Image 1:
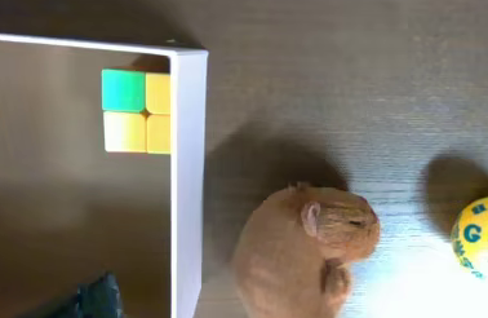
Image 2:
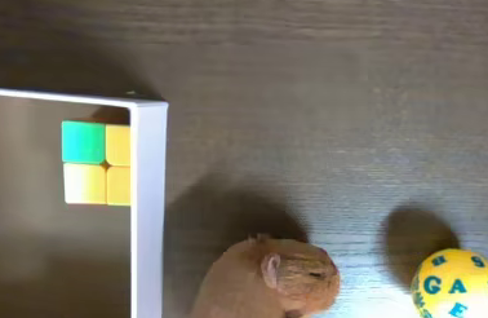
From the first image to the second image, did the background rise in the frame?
No

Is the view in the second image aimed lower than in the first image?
No

